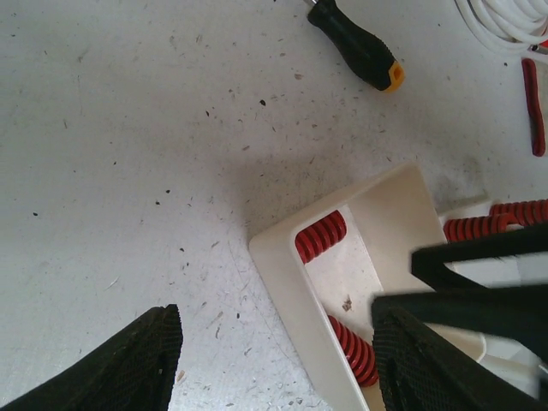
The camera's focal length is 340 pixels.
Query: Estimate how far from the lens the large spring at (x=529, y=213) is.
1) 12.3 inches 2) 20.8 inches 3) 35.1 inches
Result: 1
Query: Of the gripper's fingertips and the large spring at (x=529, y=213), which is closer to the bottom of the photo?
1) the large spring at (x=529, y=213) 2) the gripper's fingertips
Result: 2
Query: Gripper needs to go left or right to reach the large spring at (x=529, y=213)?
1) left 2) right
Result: 2
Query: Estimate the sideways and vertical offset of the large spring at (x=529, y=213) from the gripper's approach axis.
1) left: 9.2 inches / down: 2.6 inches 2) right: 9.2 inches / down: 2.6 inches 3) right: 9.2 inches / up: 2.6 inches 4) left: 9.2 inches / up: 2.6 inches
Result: 2
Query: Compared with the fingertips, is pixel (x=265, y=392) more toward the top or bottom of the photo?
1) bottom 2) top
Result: 1
